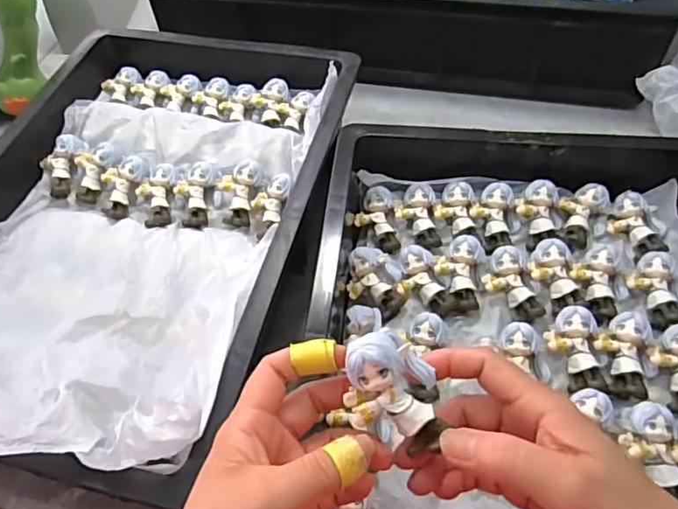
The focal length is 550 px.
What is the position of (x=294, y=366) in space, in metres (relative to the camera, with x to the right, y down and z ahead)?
(-0.024, 0.057, 0.287)

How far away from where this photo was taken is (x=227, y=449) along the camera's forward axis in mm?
257

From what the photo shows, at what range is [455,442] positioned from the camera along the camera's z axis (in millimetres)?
264

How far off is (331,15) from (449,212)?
28.1 cm

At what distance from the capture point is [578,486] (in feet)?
0.78

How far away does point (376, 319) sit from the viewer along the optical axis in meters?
0.44

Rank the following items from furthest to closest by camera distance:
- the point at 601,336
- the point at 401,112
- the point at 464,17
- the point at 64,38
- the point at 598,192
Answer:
the point at 64,38
the point at 401,112
the point at 464,17
the point at 598,192
the point at 601,336

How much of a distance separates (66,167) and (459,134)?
378 millimetres

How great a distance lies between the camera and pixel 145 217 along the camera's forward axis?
0.52 metres

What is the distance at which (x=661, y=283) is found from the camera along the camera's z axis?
437 millimetres

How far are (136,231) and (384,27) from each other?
1.146 ft

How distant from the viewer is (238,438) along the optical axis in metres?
0.26

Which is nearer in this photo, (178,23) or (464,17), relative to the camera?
(464,17)

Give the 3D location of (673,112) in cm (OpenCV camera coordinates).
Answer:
(31.9, -13.8, 54.3)

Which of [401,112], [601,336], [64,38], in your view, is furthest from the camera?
[64,38]

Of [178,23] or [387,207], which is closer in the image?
[387,207]

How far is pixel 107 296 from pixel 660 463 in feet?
1.33

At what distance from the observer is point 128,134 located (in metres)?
0.55

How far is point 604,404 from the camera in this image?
38.2cm

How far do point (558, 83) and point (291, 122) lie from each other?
29.7 cm

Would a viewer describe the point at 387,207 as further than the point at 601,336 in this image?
Yes

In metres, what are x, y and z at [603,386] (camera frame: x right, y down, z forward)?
(0.183, 0.091, 0.402)

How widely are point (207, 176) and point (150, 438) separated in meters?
0.26
